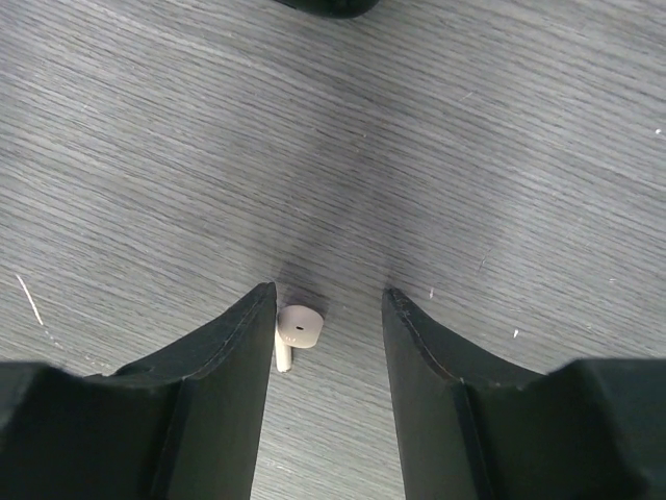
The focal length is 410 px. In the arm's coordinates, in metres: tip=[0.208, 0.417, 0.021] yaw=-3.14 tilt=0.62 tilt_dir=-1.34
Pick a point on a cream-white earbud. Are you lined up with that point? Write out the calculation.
Cream-white earbud: pixel (299, 325)
Spot straight below the gripper: (329, 294)
Offset right in the picture ≈ -0.011 m
Offset up in the picture ≈ -0.012 m
Picture right, in the arm's axes = (cos(yaw), sin(yaw)) = (cos(-3.14), sin(-3.14)) = (-1.000, -0.002)
Picture up, in the arm's axes = (-sin(yaw), cos(yaw)) = (0.002, -1.000)
Move = offset right × picture right + offset up × picture up = -0.011 × (-1.000, -0.002) + (-0.012) × (0.002, -1.000) = (0.011, 0.012) m
Goal = tip + move = (0.208, 0.417) + (0.011, 0.012) = (0.219, 0.429) m
Length of the move = √(0.011² + 0.012²) = 0.016 m
Lined up (within 0.02 m)? 0.016 < 0.02, so yes
